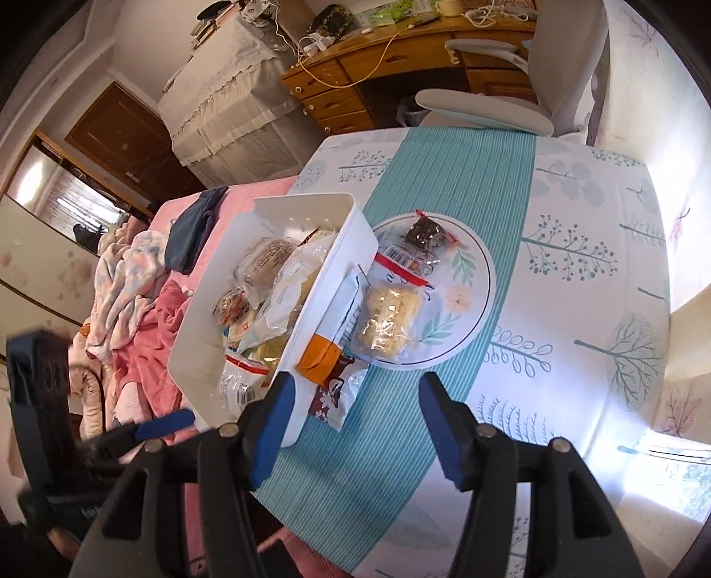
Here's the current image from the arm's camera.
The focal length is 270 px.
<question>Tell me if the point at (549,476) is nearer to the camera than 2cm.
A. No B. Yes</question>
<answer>A</answer>
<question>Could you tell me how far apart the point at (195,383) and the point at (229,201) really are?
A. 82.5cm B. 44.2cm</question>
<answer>A</answer>
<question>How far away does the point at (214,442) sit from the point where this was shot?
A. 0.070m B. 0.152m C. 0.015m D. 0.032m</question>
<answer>A</answer>
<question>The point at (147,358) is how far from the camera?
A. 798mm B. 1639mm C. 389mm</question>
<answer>A</answer>
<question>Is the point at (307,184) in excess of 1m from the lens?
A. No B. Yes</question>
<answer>A</answer>
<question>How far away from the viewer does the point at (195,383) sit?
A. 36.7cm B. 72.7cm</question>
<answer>A</answer>
